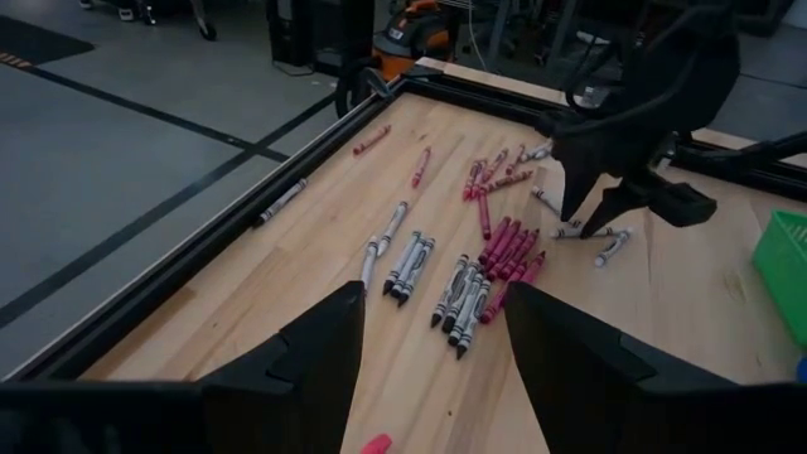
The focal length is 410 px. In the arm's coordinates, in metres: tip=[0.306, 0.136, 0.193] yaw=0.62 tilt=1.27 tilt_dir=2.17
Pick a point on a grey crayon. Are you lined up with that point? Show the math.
Grey crayon: pixel (416, 271)
Spot straight below the gripper: below the picture
Offset right in the picture: about 0.014 m
Offset up in the picture: about 0.205 m
Picture right, in the arm's axes = (cos(yaw), sin(yaw)) = (cos(0.62), sin(0.62)) = (0.814, 0.581)
Picture up, in the arm's axes = (-sin(yaw), cos(yaw)) = (-0.581, 0.814)
Move = offset right * picture right + offset up * picture up = 0.014 * (0.814, 0.581) + 0.205 * (-0.581, 0.814) = (-0.108, 0.175) m
Goal = tip + move = (0.306, 0.136) + (-0.108, 0.175) = (0.198, 0.311) m
Length of the move = sqrt((-0.108)^2 + 0.175^2) = 0.206 m
Lined up (within 0.02 m)? 0.206 >= 0.02, so no
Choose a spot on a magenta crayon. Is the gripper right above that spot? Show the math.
Magenta crayon: pixel (506, 220)
Spot straight below the gripper: below the picture
Offset right in the picture: about 0.113 m
Offset up in the picture: about 0.289 m
Picture right, in the arm's axes = (cos(yaw), sin(yaw)) = (cos(0.62), sin(0.62)) = (0.814, 0.581)
Picture up, in the arm's axes = (-sin(yaw), cos(yaw)) = (-0.581, 0.814)
Move = offset right * picture right + offset up * picture up = 0.113 * (0.814, 0.581) + 0.289 * (-0.581, 0.814) = (-0.076, 0.301) m
Goal = tip + move = (0.306, 0.136) + (-0.076, 0.301) = (0.230, 0.437) m
Length of the move = sqrt((-0.076)^2 + 0.301^2) = 0.310 m
Lined up (within 0.02 m)? 0.310 >= 0.02, so no
